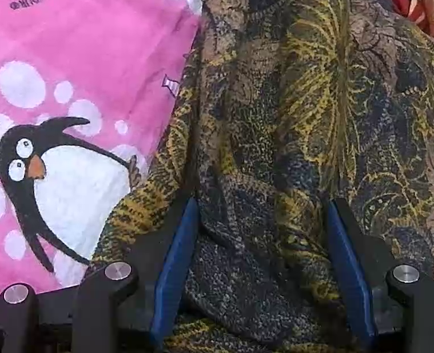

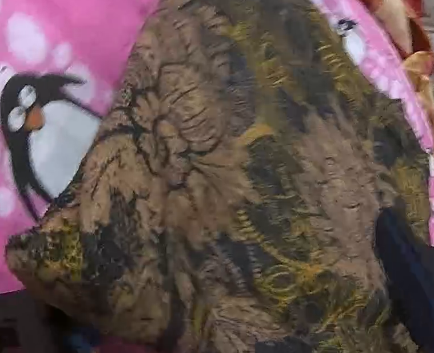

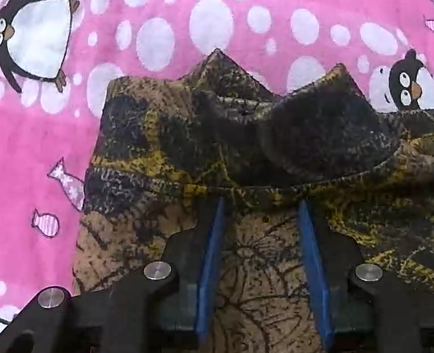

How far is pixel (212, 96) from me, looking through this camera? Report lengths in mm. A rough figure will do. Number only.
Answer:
125
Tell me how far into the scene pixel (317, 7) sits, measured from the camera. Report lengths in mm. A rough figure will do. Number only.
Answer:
132
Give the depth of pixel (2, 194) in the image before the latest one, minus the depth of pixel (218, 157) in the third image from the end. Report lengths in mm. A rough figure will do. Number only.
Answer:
-29
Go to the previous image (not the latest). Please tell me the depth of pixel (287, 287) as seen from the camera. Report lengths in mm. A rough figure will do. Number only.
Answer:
151
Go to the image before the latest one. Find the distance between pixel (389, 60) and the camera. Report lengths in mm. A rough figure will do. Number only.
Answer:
364
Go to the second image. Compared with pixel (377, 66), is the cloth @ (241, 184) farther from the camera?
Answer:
no
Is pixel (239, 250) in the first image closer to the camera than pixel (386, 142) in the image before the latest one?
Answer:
yes
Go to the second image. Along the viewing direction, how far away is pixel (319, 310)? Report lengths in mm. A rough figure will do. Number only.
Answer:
166
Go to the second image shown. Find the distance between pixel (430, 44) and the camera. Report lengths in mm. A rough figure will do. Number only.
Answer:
491
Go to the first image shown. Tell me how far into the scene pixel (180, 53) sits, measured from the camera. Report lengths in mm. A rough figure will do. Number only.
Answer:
153
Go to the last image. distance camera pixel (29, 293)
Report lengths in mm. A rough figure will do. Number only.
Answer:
108
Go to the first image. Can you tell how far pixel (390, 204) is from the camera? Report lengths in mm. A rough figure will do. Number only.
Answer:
154
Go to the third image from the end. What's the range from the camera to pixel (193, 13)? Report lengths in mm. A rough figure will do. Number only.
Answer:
162
